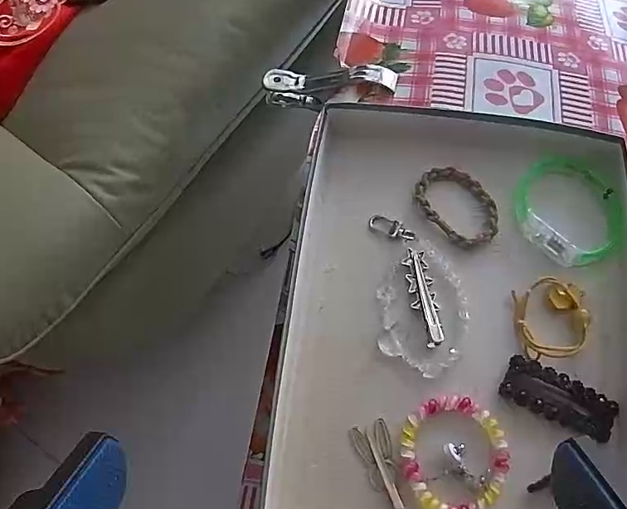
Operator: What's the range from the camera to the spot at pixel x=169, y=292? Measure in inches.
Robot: 26.6 in
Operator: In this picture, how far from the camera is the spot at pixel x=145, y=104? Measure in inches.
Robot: 21.1 in
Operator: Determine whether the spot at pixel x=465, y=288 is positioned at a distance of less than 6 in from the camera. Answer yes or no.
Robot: no
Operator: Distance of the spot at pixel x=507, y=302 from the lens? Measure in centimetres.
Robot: 29.8 cm
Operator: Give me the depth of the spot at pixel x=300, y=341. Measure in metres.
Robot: 0.302 m
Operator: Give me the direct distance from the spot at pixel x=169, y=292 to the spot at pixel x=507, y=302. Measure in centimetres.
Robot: 49.1 cm
